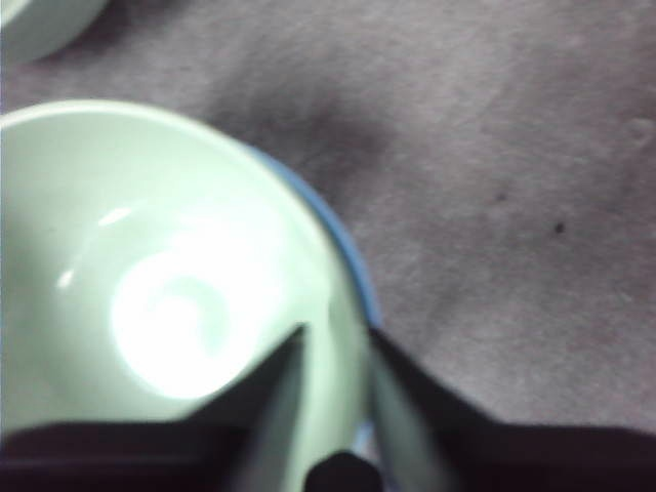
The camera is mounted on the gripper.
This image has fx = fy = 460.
**What left/right and up/down correction puts the blue bowl at (354, 267) dead ahead of the jaws?**
right by 0.2 in; up by 0.7 in

**fingertips—the pale green bowl at (175, 278) distance?**
about 3.1 in

